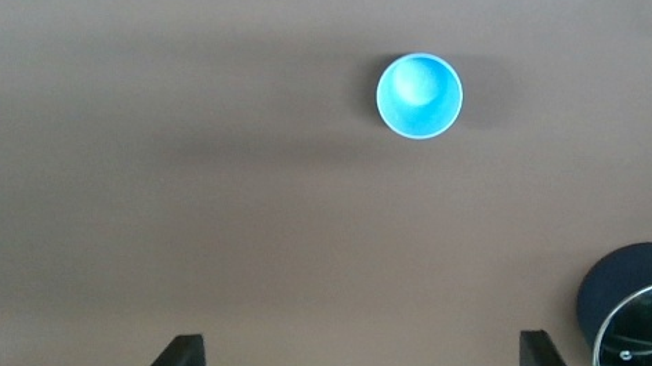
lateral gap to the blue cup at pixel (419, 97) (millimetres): 35 right
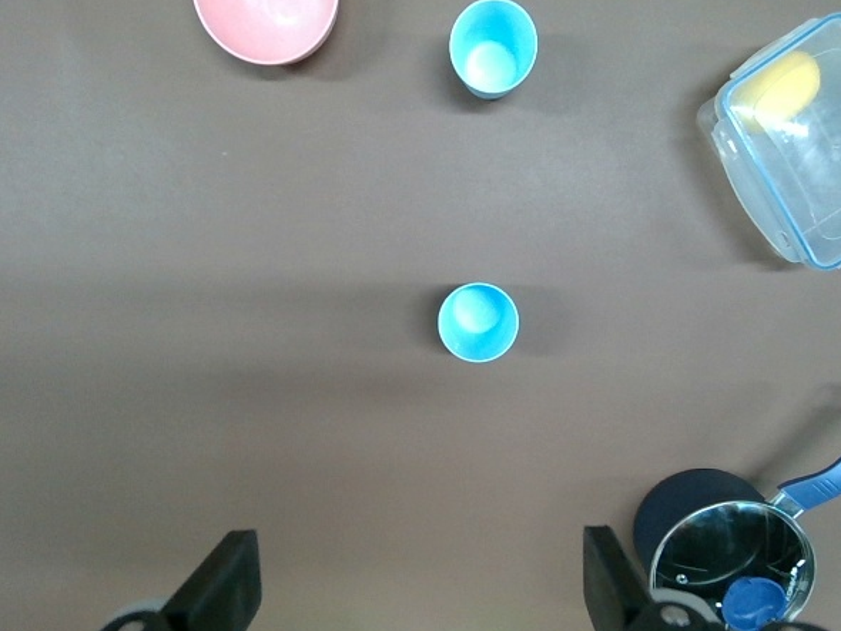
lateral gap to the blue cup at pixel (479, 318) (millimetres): 37 right
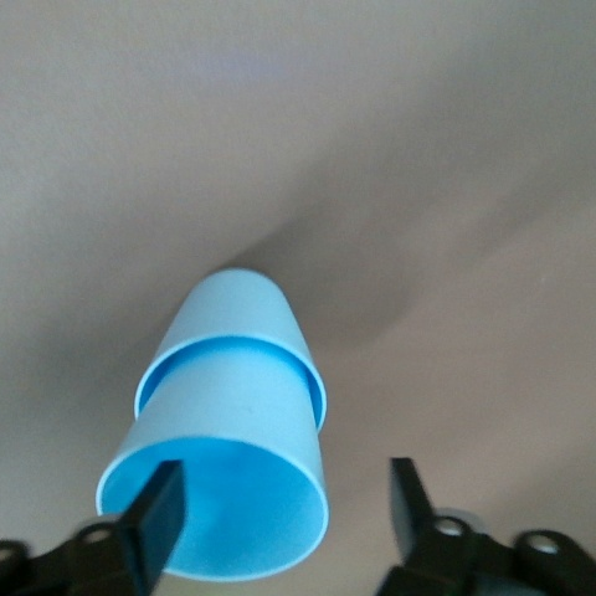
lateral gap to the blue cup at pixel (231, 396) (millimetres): 17 left
